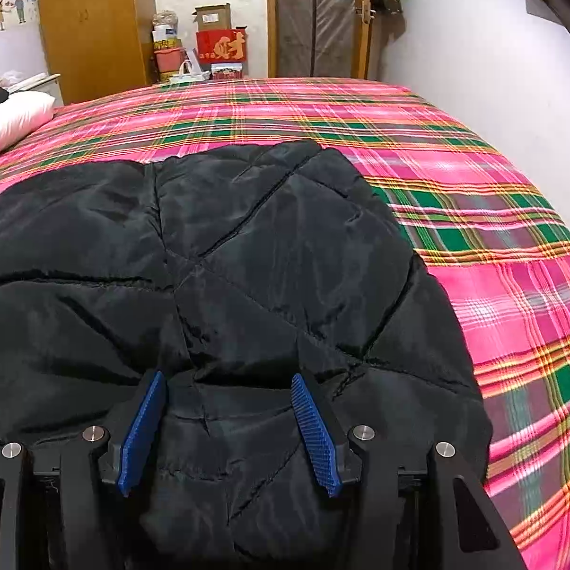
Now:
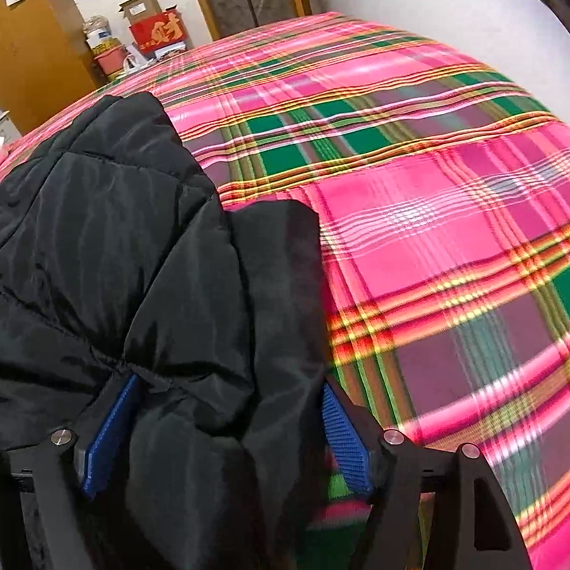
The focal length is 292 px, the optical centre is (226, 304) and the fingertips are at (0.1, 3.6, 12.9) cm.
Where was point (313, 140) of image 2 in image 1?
[416, 226]
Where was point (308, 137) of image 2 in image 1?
[411, 222]
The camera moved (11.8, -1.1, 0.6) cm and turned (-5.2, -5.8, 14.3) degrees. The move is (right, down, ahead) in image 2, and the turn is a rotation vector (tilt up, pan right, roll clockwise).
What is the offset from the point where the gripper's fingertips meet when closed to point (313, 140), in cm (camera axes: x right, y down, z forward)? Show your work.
Same point in image 1: (416, 226)
Lens distortion: too large to triangulate
Depth by eye ≈ 21.5 cm
Right of the camera ≈ 7.5 cm
Down from the camera ≈ -14.2 cm
From the fingertips = (right, down, depth) − fingertips = (7.5, -14.2, 21.5) − (0.1, 3.6, 12.9) = (7.4, -17.8, 8.6) cm
Would the fingertips close on that exact spot? no
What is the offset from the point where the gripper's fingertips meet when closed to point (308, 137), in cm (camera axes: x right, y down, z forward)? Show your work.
Same point in image 1: (411, 222)
Lens distortion: too large to triangulate
Depth by eye ≈ 21.9 cm
Right of the camera ≈ 7.2 cm
Down from the camera ≈ -14.7 cm
From the fingertips = (right, down, depth) − fingertips = (7.2, -14.7, 21.9) − (0.1, 3.6, 12.9) = (7.1, -18.3, 9.0) cm
Would the fingertips close on that exact spot? no
